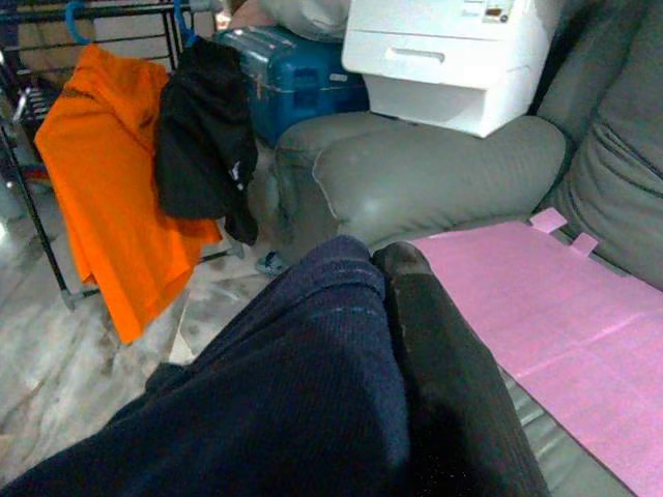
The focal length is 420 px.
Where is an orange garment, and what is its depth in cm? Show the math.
Position in the image: (139, 253)
Opposite edges: (82, 52), (166, 306)
Apparent span = √((166 − 82)² + (306 − 52)²) = 268 px
Physical span ≈ 49.9 cm
Depth = focal length × physical span ÷ apparent span = 420 × 49.9 ÷ 268 = 78.2 cm
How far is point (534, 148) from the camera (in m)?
0.899
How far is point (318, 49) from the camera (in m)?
1.000
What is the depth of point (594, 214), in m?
0.811
